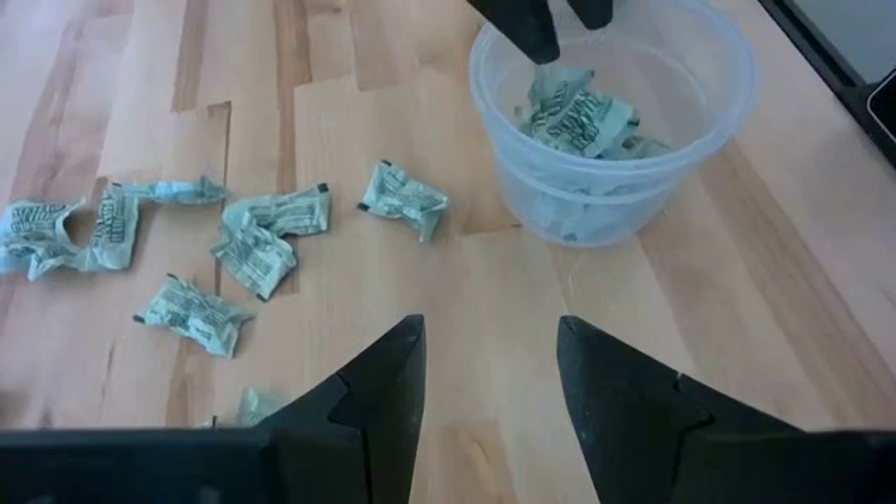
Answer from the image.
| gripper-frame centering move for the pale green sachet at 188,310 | 143 millimetres to the left, 47 millimetres down. |
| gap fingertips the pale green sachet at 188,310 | 184 millimetres. |
